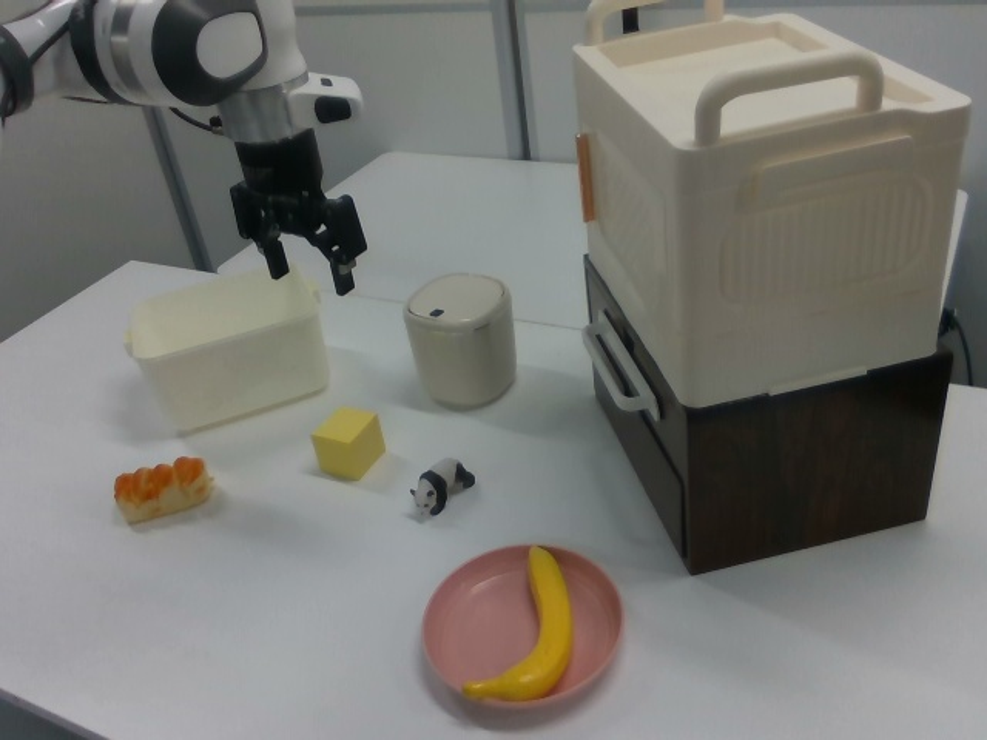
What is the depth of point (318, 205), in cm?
89.8
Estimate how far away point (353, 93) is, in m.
0.856
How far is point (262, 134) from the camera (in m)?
0.841
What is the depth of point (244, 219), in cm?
96.0
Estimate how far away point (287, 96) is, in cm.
83.1
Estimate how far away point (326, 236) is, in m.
0.916
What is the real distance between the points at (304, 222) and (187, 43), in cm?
22.4
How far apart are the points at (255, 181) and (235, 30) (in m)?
0.162
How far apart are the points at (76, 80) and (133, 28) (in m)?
0.089
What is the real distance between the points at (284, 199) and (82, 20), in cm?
23.6
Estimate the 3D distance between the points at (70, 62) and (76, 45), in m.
0.017
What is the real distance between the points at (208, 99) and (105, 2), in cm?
10.5
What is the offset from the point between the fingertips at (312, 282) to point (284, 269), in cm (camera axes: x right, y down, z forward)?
-3.4, -1.7, 2.2
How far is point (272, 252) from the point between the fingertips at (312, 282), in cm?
5.3
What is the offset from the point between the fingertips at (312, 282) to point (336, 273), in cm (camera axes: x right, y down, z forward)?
3.3, -0.5, -4.5
